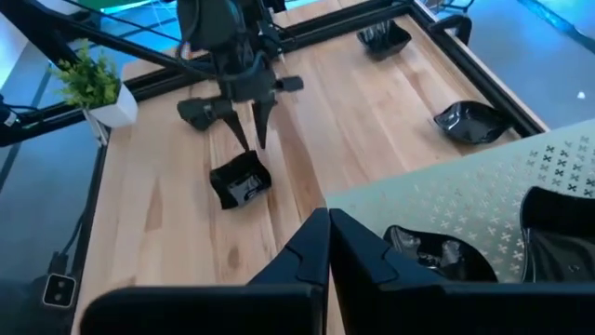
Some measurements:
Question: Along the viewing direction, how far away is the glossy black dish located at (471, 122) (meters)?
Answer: 0.472 meters

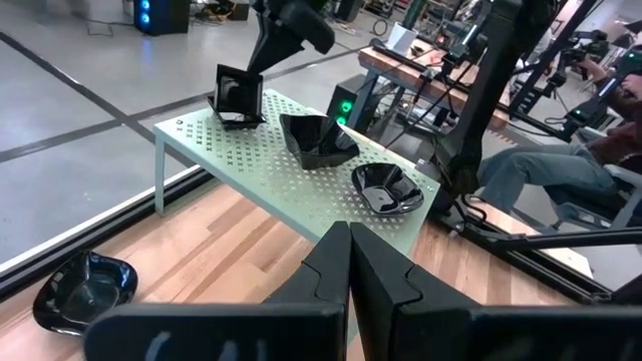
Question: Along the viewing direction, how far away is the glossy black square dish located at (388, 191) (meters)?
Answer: 0.395 meters

